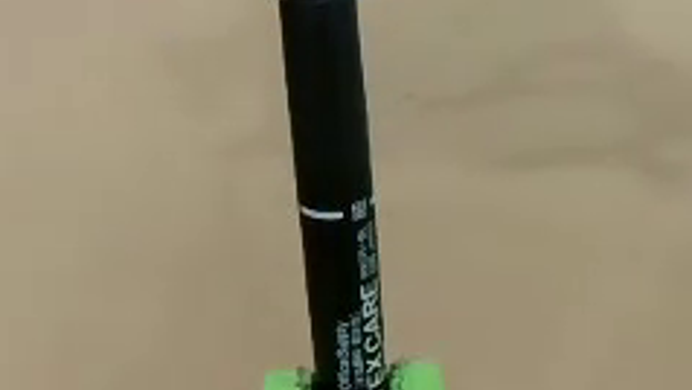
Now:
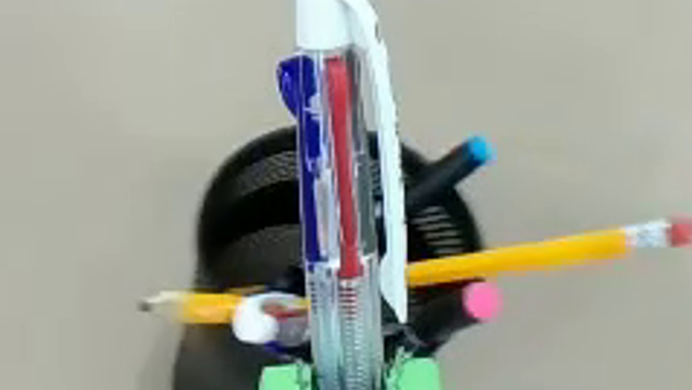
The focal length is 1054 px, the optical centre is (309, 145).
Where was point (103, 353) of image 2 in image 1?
out of view
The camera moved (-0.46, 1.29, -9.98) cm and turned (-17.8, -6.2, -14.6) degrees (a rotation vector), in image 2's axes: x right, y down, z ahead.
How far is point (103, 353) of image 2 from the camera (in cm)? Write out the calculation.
Same point in image 1: out of view, so can't triangulate
Estimated depth ~ 35.8 cm
